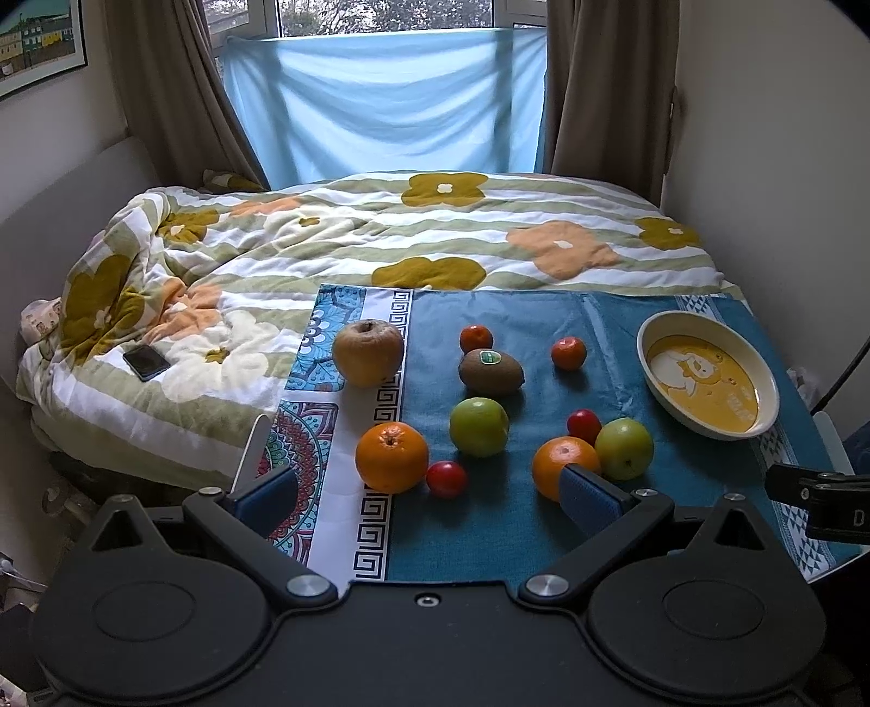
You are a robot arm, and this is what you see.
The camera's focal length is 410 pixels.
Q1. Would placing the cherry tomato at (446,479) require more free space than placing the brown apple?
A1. No.

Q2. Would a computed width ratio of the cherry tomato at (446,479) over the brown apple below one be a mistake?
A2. No.

